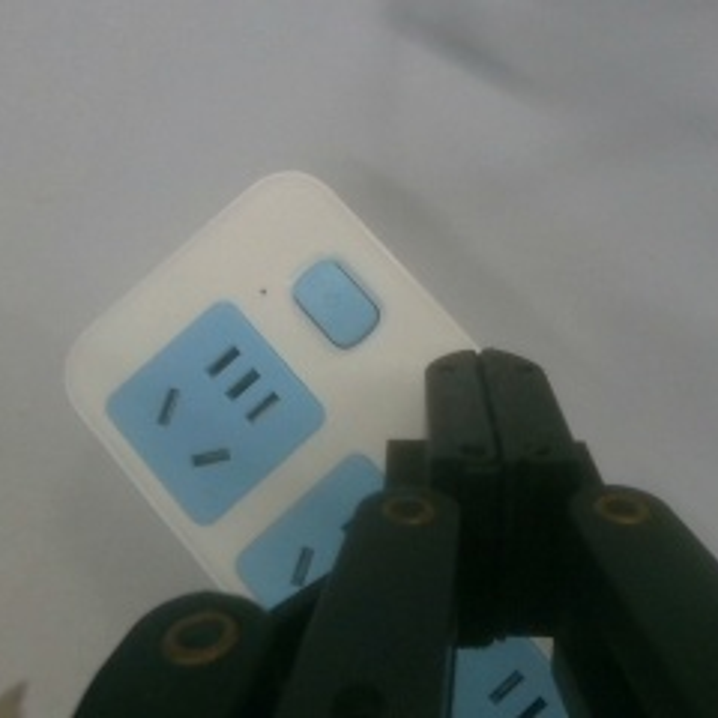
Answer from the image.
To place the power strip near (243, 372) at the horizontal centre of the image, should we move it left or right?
right
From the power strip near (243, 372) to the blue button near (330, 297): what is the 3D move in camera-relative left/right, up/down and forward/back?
0.7 inches right, 0.6 inches up, 0.0 inches forward
